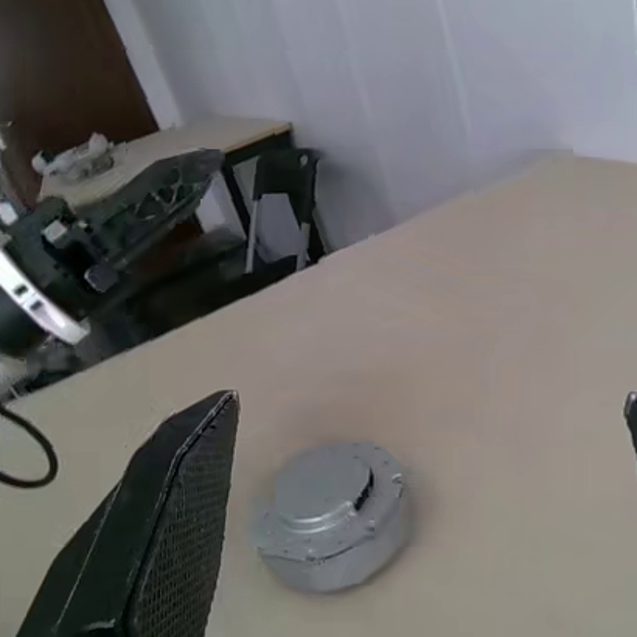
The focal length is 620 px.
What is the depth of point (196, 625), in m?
0.077
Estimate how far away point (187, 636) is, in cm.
7.4
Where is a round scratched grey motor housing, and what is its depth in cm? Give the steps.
Position in the image: (334, 525)
Edge pixels: (276, 574), (393, 458)
Span in pixels = sqrt((393 - 276)^2 + (574 - 458)^2) = 165 px
Real span: about 8.2 cm
Distance from the camera = focal length * real span / span in pixels = 620 * 8.2 / 165 = 30.8 cm
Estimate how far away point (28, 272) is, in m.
0.257
